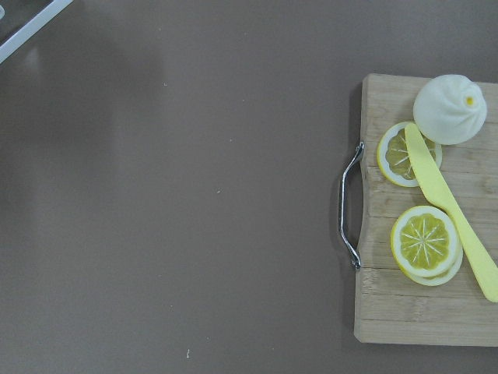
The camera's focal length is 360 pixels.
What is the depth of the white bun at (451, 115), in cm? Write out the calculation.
Real size ≈ 5.9 cm
Edge pixels: (436, 77), (463, 142)
Size in pixels = √((463 − 436)² + (142 − 77)²) = 70 px
Depth = focal length × real size ÷ size in pixels = 360 × 5.9 ÷ 70 = 30.3 cm
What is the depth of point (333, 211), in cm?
33.3
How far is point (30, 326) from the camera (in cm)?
31.3
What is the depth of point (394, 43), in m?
0.346
